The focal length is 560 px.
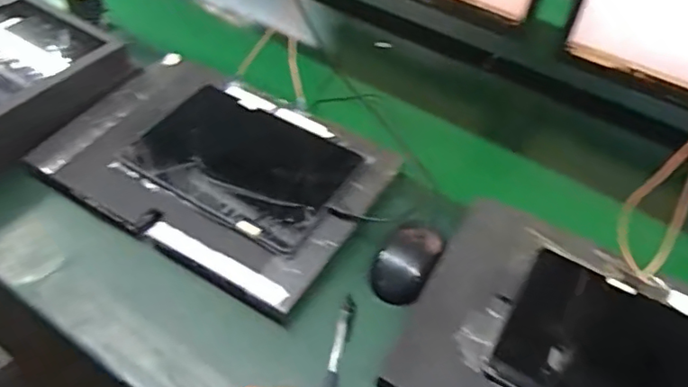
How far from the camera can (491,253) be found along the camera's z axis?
2.017 feet

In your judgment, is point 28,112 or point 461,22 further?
point 461,22

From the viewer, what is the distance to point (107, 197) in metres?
0.63

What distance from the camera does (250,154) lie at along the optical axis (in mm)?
668

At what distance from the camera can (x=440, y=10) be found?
905 mm

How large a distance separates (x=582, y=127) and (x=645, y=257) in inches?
12.00

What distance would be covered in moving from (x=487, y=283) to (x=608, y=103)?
41.6 centimetres

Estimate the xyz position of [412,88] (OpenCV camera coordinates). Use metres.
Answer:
(0.116, -0.176, 0.944)

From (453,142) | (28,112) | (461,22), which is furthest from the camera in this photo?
(461,22)

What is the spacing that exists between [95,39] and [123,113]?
13.1 centimetres

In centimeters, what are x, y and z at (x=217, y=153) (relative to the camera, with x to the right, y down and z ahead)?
(-15.0, -4.8, 66.7)

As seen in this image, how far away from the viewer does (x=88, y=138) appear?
0.68 meters

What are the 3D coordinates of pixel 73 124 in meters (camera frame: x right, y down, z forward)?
(-0.336, -0.086, 0.699)

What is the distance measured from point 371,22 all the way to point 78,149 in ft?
1.71

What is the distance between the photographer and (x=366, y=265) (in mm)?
610

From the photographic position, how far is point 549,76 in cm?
86.2

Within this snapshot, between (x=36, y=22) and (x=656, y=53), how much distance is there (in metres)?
0.86

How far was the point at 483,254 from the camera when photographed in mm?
617

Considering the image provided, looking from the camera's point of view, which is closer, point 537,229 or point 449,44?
point 537,229

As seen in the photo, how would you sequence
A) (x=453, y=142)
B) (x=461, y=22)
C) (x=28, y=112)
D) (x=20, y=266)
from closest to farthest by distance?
(x=20, y=266) < (x=28, y=112) < (x=453, y=142) < (x=461, y=22)

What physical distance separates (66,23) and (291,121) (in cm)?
35.4

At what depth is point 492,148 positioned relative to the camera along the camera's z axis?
31.25 inches

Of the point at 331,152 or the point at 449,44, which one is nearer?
the point at 331,152
